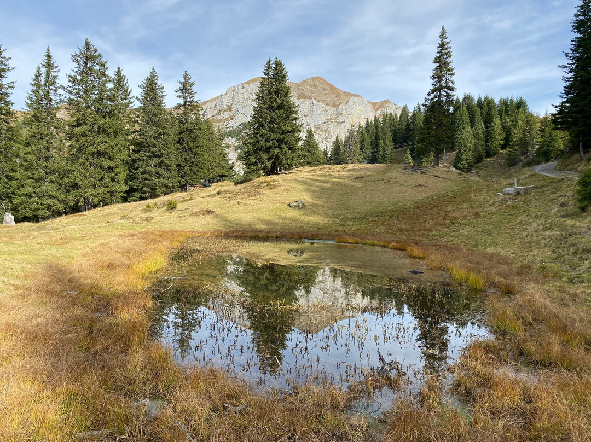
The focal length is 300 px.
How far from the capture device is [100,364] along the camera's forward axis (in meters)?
5.40

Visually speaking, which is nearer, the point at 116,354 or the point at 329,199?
the point at 116,354

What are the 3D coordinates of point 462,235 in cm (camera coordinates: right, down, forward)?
(1400, 121, 2472)

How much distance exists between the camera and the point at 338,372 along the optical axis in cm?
610

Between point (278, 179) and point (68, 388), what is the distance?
5096cm

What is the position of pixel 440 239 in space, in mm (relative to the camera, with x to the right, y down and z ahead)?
(12433, 1575, 25359)

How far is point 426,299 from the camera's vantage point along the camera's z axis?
11.3 metres

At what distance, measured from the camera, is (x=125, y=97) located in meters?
56.3

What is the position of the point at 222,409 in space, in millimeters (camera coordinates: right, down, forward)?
(-1111, 2866, 4488)

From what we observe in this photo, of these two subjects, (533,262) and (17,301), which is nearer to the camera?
(17,301)

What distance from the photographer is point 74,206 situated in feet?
162

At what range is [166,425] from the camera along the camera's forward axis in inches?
156

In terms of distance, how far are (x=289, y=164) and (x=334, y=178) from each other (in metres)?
9.37

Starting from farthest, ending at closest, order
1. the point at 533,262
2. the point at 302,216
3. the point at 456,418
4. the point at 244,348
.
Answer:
the point at 302,216 > the point at 533,262 > the point at 244,348 > the point at 456,418

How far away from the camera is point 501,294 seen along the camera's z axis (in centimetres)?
1134

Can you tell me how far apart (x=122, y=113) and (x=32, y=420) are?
6340 cm

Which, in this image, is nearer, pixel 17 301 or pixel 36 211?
pixel 17 301

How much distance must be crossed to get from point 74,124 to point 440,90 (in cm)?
6006

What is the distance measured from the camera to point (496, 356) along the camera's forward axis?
6.55 meters

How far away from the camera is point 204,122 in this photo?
234 ft

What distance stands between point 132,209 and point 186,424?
46431 millimetres

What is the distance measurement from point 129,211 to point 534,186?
50.2 meters

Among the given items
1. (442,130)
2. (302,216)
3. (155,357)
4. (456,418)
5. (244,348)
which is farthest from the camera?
(442,130)
